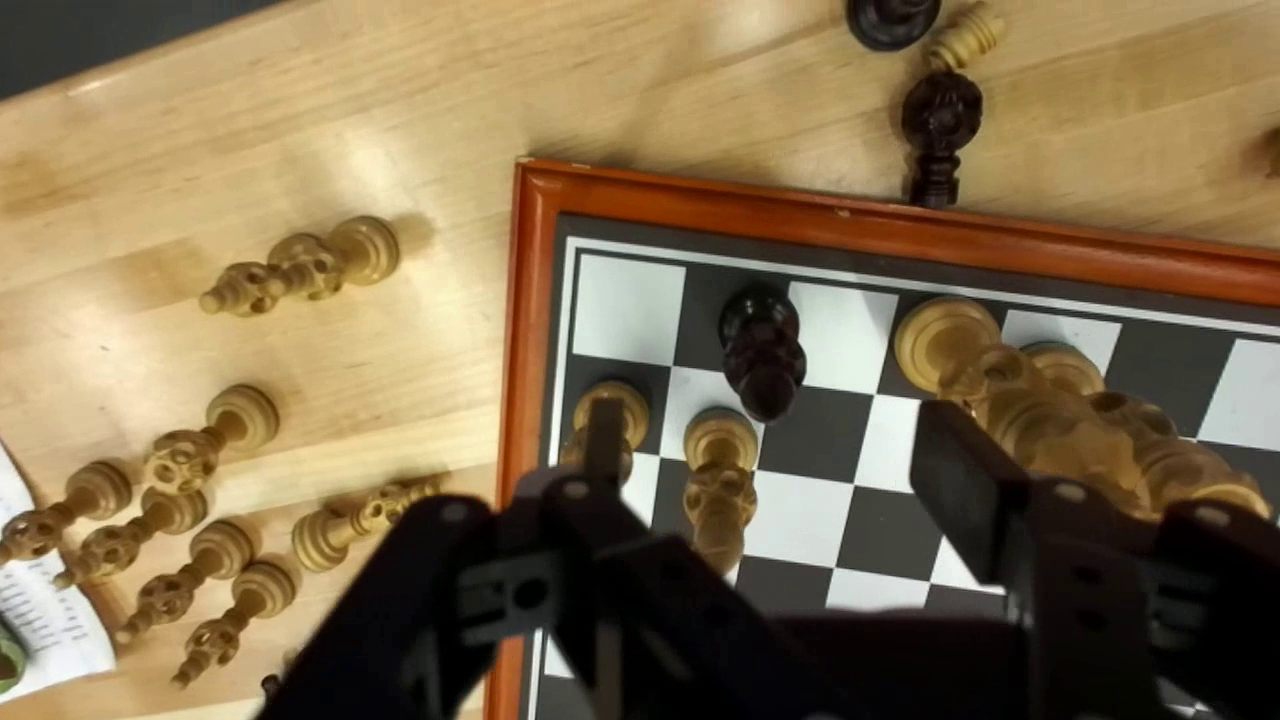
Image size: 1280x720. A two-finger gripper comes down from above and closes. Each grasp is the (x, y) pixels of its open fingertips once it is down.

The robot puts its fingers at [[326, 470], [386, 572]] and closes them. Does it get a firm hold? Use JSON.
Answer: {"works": true}

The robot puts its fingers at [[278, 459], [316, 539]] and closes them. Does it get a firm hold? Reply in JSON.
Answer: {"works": false, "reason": "finger_hits_object"}

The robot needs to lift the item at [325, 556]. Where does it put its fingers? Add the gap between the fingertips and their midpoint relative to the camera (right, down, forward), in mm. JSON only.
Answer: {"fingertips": [[353, 473], [390, 542]], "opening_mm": 38, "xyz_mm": [-125, 69, 341]}

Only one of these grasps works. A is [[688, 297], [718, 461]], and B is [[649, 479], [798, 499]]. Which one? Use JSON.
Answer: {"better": "B", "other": "misses"}

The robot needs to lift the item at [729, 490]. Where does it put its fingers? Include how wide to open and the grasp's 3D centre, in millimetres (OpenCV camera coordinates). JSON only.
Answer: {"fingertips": [[624, 514], [822, 481]], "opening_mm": 68, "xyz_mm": [27, 47, 250]}

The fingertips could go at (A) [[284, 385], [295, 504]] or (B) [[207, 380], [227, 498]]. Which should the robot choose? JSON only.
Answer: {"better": "B", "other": "misses"}

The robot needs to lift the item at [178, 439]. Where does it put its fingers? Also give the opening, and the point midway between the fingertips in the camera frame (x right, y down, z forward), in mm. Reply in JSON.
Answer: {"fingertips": [[184, 395], [252, 482]], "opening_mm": 46, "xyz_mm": [-182, 34, 316]}

